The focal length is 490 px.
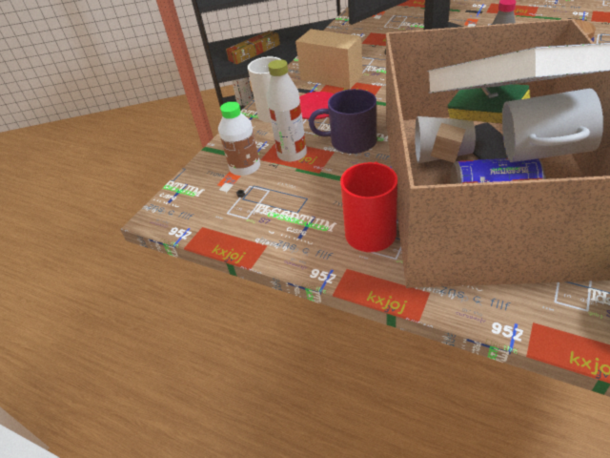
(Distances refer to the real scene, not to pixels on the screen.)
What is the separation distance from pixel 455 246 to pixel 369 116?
327 mm

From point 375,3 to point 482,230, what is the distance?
22.25 inches

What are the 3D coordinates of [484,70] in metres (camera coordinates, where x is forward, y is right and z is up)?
(0.601, 0.225, 0.199)

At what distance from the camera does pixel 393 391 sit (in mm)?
1487

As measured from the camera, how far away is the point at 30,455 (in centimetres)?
20.5

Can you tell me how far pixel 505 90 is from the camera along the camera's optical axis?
74.3 centimetres

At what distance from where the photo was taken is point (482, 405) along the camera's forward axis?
4.658 feet

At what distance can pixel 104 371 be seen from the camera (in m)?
1.667

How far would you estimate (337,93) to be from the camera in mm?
858

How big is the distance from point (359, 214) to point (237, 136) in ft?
0.888

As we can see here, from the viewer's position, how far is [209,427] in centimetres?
148.0

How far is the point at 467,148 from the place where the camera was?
30.29 inches

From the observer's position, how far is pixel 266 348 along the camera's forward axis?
1.652 meters

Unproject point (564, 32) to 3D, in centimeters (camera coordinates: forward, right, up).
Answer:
(77.9, 42.5, 32.0)

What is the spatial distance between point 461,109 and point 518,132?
0.468ft

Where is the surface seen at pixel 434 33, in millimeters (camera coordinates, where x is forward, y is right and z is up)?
(794, 213, 321)

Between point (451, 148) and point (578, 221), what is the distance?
0.218m
